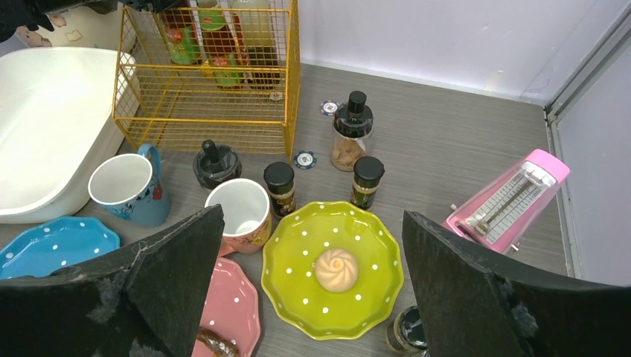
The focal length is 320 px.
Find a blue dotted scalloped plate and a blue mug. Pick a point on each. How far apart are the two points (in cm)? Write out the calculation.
Blue dotted scalloped plate: pixel (71, 239), depth ≈ 47.8 cm
Blue mug: pixel (126, 189), depth ≈ 46.5 cm
Difference across the image ≈ 11.9 cm
Depth difference = 47.8 − 46.5 = 1.3 cm
Total distance = √(difference across the image² + depth difference²) = √(11.9² + 1.3²) = 12.0 cm
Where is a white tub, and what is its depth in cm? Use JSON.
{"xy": [59, 133], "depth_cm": 59.9}
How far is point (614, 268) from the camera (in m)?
0.439
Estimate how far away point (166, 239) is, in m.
0.100
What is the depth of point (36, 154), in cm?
57.3
